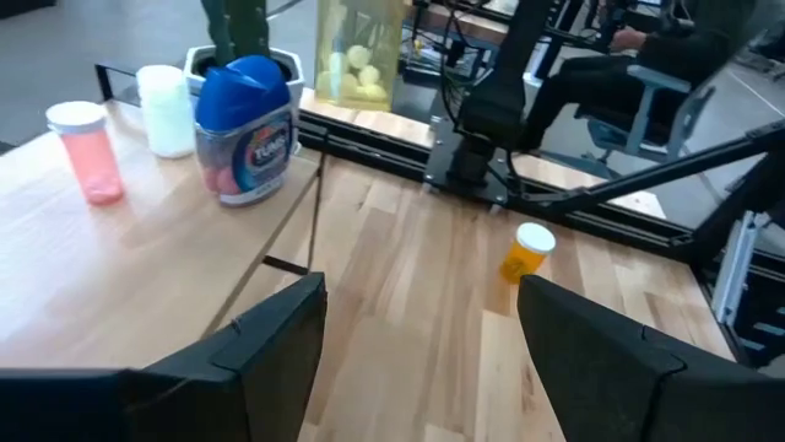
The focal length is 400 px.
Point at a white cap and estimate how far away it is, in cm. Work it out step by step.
Pixel: (535, 238)
Endpoints: (517, 228), (554, 247)
Size in pixels = √((554 − 517)² + (247 − 228)²) = 42 px
Real size ≈ 4.7 cm
Distance from the camera = focal length × real size ÷ size in pixels = 400 × 4.7 ÷ 42 = 44.8 cm
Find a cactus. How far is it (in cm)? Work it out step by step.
Pixel: (238, 28)
Endpoints: (209, 33), (268, 27)
Size in pixels = √((268 − 209)² + (33 − 27)²) = 59 px
Real size ≈ 6.4 cm
Distance from the camera = focal length × real size ÷ size in pixels = 400 × 6.4 ÷ 59 = 43.4 cm
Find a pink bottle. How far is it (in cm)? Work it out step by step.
Pixel: (77, 117)
Endpoints: (72, 102), (98, 204)
Size in pixels = √((98 − 72)² + (204 − 102)²) = 105 px
Real size ≈ 6.5 cm
Distance from the camera = focal length × real size ÷ size in pixels = 400 × 6.5 ÷ 105 = 24.8 cm
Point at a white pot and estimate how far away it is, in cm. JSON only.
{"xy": [200, 53], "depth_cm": 46.9}
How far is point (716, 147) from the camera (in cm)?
48.9
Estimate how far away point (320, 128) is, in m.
0.633
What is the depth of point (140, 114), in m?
0.341
